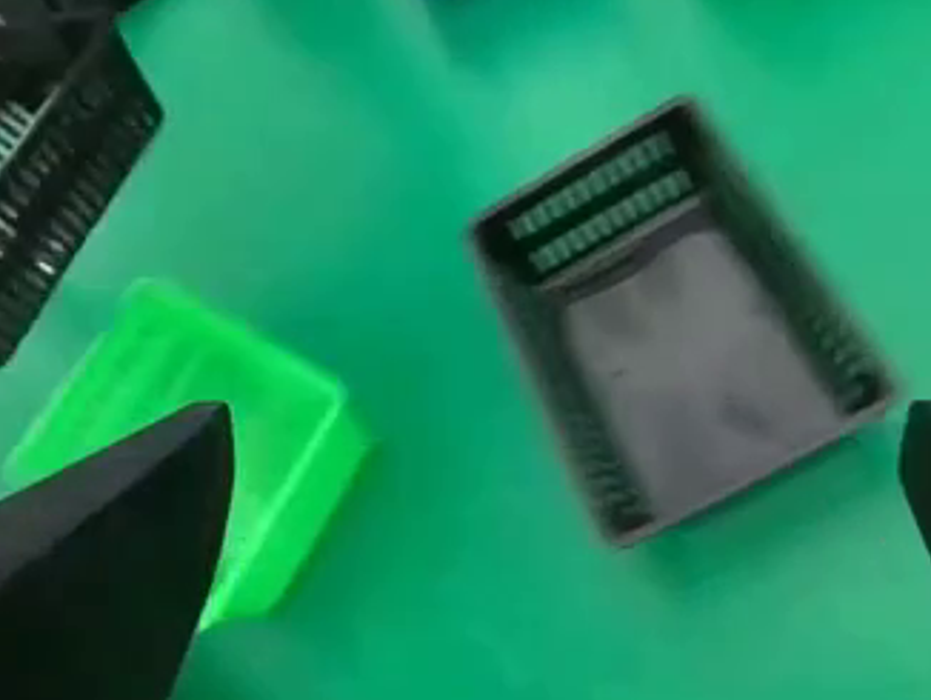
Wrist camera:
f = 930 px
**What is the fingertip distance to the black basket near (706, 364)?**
Around 28.0 cm.

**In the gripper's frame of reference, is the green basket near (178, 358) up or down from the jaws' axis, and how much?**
15.2 cm down.

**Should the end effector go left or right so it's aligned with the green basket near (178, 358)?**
Left.

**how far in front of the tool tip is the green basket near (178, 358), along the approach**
Around 34.2 cm.

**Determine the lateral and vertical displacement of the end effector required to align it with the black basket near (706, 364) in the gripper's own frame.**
8.2 cm right, then 10.8 cm down.

